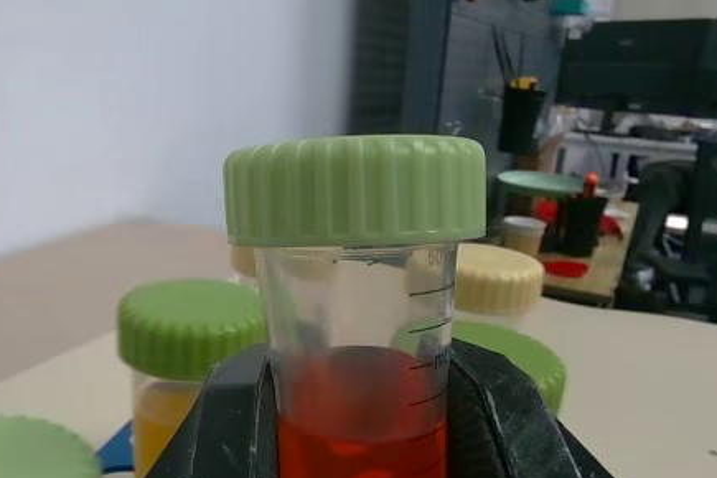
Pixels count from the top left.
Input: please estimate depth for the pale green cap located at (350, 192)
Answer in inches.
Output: 2.8 in
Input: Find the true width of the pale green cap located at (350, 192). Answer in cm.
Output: 1.2 cm
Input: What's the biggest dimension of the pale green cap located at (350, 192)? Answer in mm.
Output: 31 mm
